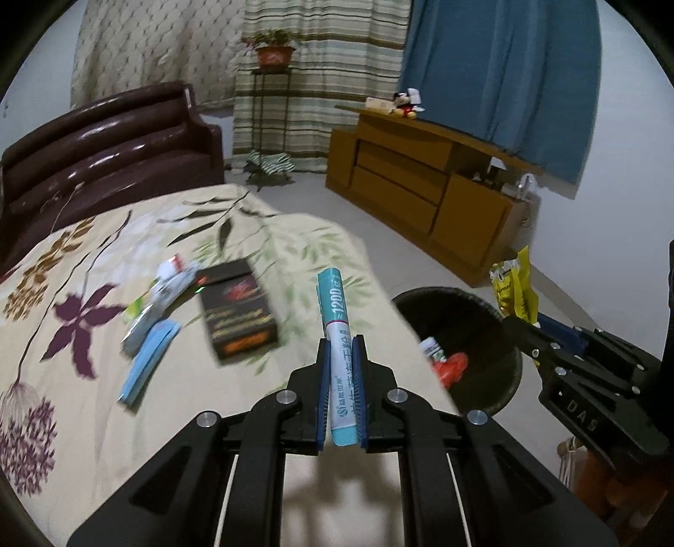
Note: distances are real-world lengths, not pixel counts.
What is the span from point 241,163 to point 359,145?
1147 mm

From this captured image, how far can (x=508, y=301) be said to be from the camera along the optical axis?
0.505ft

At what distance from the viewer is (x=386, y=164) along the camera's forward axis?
140.1 cm

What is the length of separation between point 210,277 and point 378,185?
1.48 meters

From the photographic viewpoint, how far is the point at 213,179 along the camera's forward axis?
160.6cm

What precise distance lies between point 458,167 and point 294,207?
3.482 ft

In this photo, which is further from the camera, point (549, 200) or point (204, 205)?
point (549, 200)

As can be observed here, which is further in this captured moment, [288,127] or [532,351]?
[288,127]

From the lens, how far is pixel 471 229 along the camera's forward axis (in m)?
1.12

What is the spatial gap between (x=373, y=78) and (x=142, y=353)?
90.37 inches

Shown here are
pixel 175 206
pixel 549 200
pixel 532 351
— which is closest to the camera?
pixel 532 351

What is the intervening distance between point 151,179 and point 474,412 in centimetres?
180.2

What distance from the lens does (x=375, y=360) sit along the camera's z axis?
192 mm

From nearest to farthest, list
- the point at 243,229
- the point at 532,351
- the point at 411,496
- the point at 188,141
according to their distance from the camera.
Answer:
the point at 411,496 → the point at 532,351 → the point at 243,229 → the point at 188,141

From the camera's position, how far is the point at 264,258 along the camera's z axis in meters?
0.27

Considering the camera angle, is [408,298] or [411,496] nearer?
[411,496]

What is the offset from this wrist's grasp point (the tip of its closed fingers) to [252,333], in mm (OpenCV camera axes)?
(-64, 2, 46)

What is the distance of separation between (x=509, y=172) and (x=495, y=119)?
1.195ft

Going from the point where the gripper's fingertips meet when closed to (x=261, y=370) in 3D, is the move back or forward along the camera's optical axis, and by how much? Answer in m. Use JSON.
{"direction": "forward", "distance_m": 0.045}

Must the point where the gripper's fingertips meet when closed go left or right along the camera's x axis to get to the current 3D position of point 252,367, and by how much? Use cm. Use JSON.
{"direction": "left", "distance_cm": 6.5}

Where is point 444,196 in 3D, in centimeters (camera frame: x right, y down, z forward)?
(52.0, -43.7, 118.1)

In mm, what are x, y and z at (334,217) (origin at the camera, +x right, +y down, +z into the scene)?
(-41, -418, 1613)

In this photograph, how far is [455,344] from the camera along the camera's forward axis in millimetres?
465

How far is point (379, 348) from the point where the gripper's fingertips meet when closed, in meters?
0.08

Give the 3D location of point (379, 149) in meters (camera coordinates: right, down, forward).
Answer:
(0.229, -0.801, 1.391)

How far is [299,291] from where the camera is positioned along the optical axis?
0.24 metres

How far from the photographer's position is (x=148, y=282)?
0.711 feet
